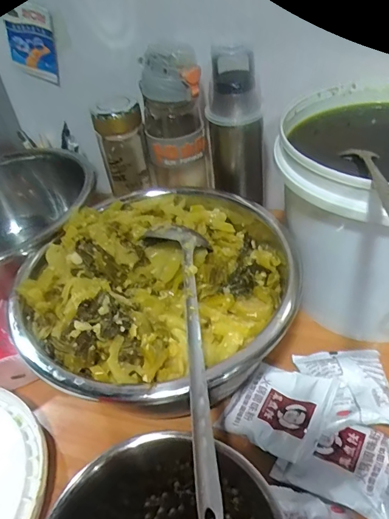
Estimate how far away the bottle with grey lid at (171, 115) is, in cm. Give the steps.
Opposite edges: (165, 42), (182, 186)
Real span ≈ 18.8 cm
Span in pixels = √((182 - 165)² + (186 - 42)²) = 145 px
Focal length ≈ 410 px
Depth = focal length · real span / span in pixels = 410 · 18.8 / 145 = 53.2 cm
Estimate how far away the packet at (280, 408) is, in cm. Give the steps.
Opposite edges: (233, 395), (318, 438)
Real span ≈ 8.6 cm
Span in pixels = √((318 - 233)² + (438 - 395)²) = 95 px
Depth = focal length · real span / span in pixels = 410 · 8.6 / 95 = 37.1 cm
